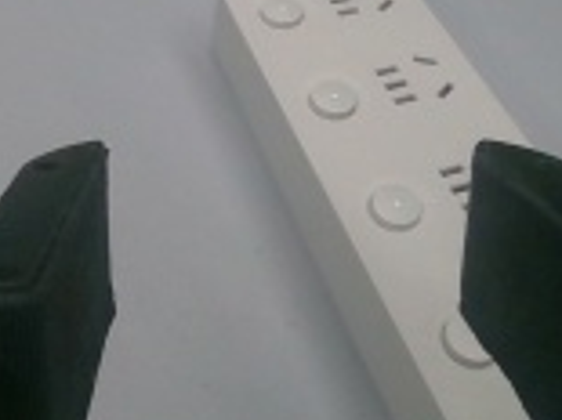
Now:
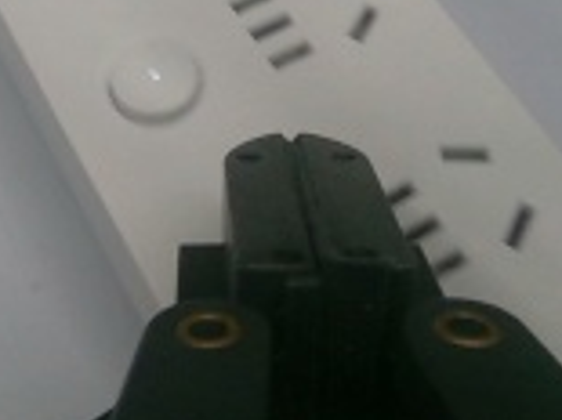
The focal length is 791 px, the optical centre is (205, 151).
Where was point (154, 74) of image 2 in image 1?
[396, 202]
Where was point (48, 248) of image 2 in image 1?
[301, 302]
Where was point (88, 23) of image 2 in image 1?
[357, 169]
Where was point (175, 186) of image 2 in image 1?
[406, 265]
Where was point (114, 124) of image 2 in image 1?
[372, 226]
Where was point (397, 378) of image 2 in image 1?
on the gripper
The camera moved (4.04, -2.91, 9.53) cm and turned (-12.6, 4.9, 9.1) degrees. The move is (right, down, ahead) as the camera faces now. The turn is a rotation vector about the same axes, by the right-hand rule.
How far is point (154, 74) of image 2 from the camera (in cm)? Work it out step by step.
Match in image 1: (396, 202)
Lens distortion: small
Corrected for the turn = (396, 202) rotated by (12.6, -4.9, -9.1) degrees = (320, 3)
Disparity in x = 320 - 154 = 166 px
Pixels from centre = 320 - 205 = 115 px
Depth = (focal length * move right - pixels from centre * move ahead) / disparity = (791 * 4.04 - 115 * 9.53) / 166 = (3195.64 - 1095.95) / 166 = 2099.69 / 166 = 12.6 cm
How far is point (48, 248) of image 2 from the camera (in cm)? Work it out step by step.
Match in image 1: (301, 302)
Lens distortion: small
Corrected for the turn = (301, 302) rotated by (12.6, -4.9, -9.1) degrees = (240, 115)
Disparity in x = 240 - 48 = 192 px
Pixels from centre = 240 - 205 = 35 px
Depth = (focal length * move right - pixels from centre * move ahead) / disparity = (791 * 4.04 - 35 * 9.53) / 192 = (3195.64 - 333.55) / 192 = 2862.09 / 192 = 14.9 cm
